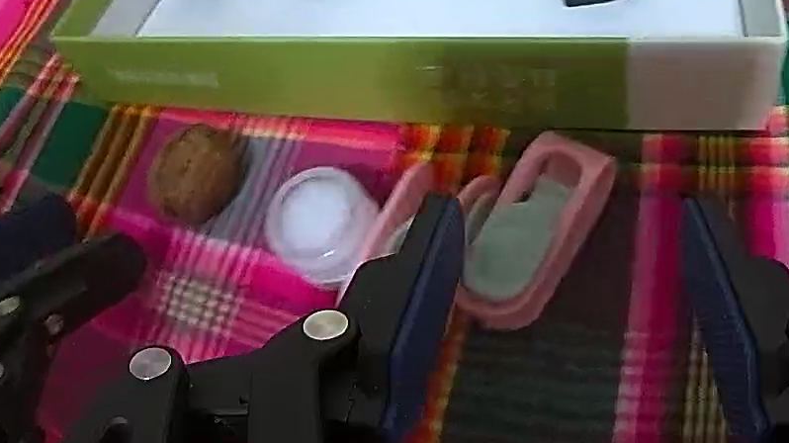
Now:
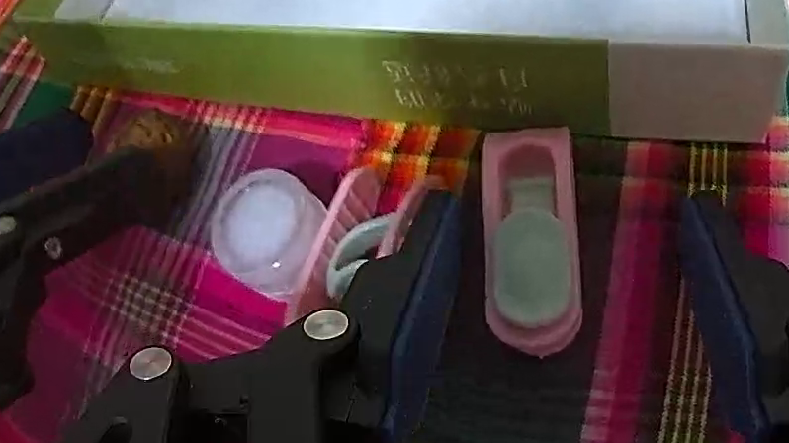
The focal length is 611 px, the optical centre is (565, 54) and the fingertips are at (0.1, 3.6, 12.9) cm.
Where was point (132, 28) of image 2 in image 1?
[171, 44]
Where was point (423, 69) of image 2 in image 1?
[460, 74]
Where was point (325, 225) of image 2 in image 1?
[383, 215]
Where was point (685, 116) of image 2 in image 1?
[694, 107]
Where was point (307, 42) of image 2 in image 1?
[354, 50]
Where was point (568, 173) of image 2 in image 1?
[594, 160]
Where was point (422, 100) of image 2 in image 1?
[459, 102]
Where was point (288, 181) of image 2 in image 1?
[340, 177]
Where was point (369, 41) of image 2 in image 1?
[412, 47]
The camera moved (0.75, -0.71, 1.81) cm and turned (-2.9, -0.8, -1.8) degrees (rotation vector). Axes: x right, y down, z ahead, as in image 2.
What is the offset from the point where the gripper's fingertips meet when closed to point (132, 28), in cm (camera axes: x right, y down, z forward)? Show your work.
Same point in image 1: (171, 44)
Lens distortion: too large to triangulate
Estimated depth ≈ 13.6 cm
Right of the camera ≈ -11.8 cm
Down from the camera ≈ -0.7 cm
From the fingertips = (right, down, depth) − fingertips = (-11.8, -0.7, 13.6) − (0.1, 3.6, 12.9) = (-11.9, -4.3, 0.7) cm
Would the fingertips close on that exact spot? no
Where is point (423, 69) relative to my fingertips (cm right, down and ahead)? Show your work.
Same point in image 1: (460, 74)
Lens distortion: small
Without the rotation = (460, 74) rotated by (2.9, 0.8, 1.8) degrees = (469, 40)
Parallax in x = 469 − 423 = 46 px
Pixels from centre = 469 − 565 = -96 px
Depth = (focal length × move right − pixels from centre × move ahead) ÷ parallax = (611 × 0.75 − (-96) × 1.81) ÷ 46 = (458.25 − (-173.76)) ÷ 46 = 632.01 ÷ 46 = 13.7 cm
Right of the camera = (x − centre x) × depth ÷ focal length = (423 − 565) × 13.7 ÷ 611 = -3.2 cm
Down from the camera = (y − centre y) × depth ÷ focal length = (69 − 54) × 13.7 ÷ 611 = 0.3 cm
From the fingertips = (right, down, depth) − fingertips = (-3.2, 0.3, 13.7) − (0.1, 3.6, 12.9) = (-3.3, -3.3, 0.8) cm
Would the fingertips close on that exact spot? no
